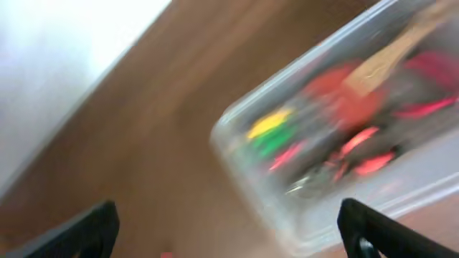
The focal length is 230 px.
### how to center the jaws on the container @ (287, 216)? left or right, up or down, how much
right by 8.9 centimeters, down by 20.8 centimeters

### How far ahead of your fingertips is the container @ (287, 216), counting only the way the gripper faces?
around 19.5 centimeters

